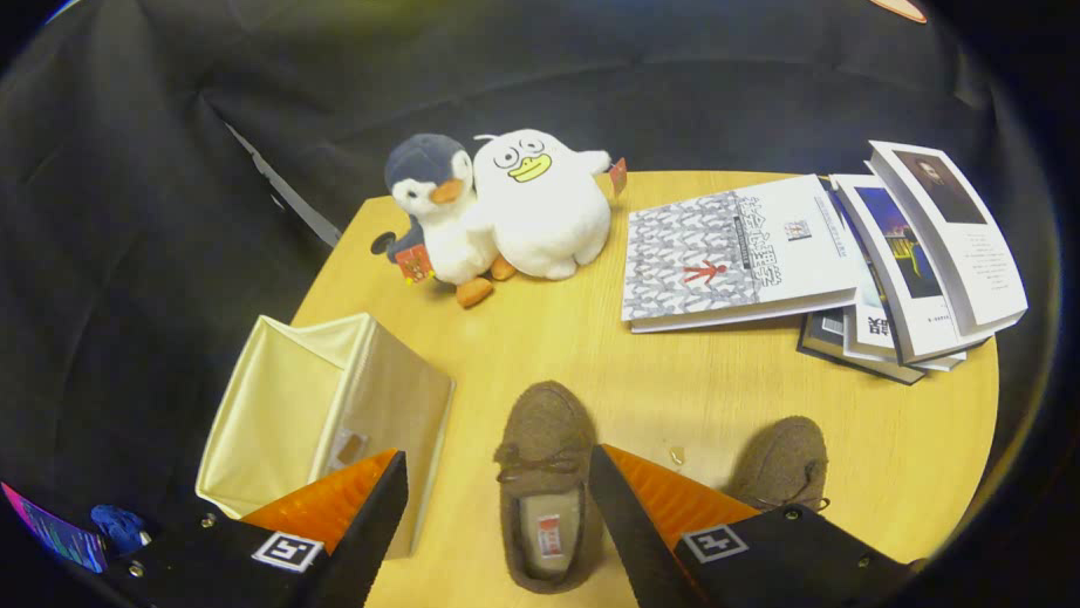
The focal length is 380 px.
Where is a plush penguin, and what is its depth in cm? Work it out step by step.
Location: (545, 207)
Edges: (479, 200), (608, 208)
Size in pixels = √((608 − 479)² + (208 − 200)²) = 129 px
Real size ≈ 14.8 cm
Depth = focal length × real size ÷ size in pixels = 380 × 14.8 ÷ 129 = 43.6 cm
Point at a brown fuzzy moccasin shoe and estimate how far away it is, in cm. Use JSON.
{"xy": [549, 514], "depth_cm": 26.9}
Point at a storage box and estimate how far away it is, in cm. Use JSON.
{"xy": [336, 397], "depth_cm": 27.5}
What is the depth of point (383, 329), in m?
0.330
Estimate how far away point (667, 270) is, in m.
0.375
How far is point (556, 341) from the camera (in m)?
0.425
